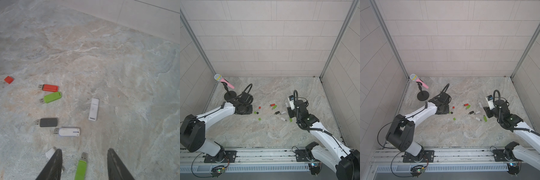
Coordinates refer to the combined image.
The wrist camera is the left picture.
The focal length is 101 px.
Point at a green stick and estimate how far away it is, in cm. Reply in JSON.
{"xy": [51, 97], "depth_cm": 27.2}
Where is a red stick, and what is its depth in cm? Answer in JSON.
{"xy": [48, 87], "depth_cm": 28.2}
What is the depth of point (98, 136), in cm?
24.7
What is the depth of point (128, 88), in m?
0.308
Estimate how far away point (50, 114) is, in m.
0.262
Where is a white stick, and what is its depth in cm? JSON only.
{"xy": [68, 132], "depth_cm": 23.6}
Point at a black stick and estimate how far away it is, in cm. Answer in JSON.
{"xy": [46, 122], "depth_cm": 24.6}
